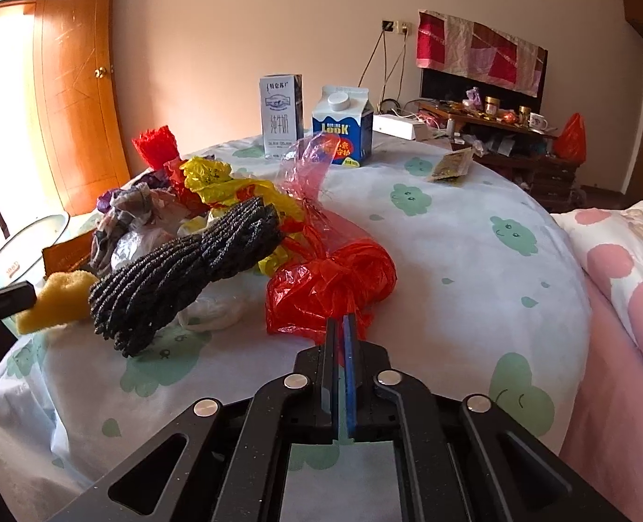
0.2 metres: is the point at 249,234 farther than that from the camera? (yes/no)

No

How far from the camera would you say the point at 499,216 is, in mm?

Approximately 259 millimetres

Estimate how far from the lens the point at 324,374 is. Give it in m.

Approximately 0.085 metres

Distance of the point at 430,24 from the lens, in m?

Approximately 1.078 metres

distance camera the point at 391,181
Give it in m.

Approximately 0.335 metres

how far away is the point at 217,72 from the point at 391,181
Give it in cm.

Approximately 161.3 centimetres

